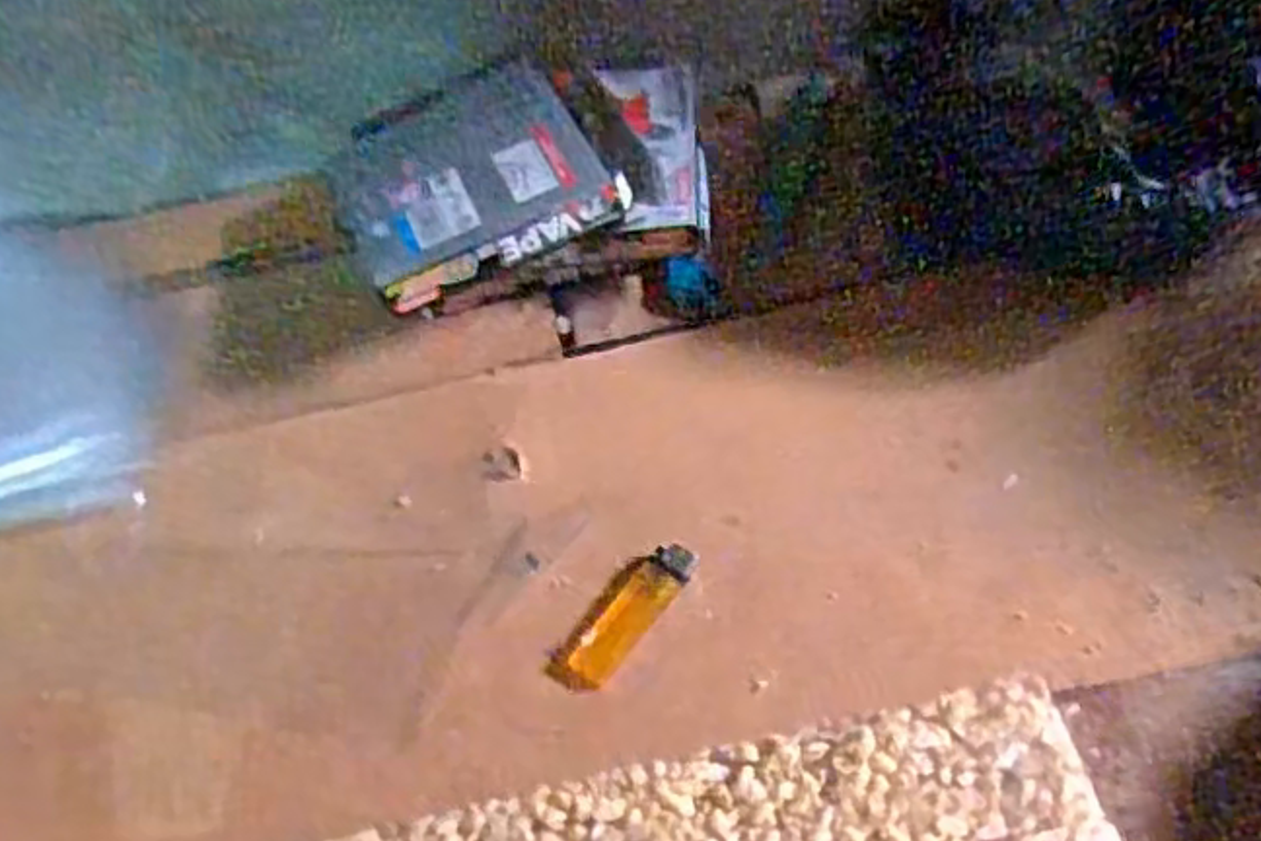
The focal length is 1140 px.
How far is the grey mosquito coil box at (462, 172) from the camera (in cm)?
63.3
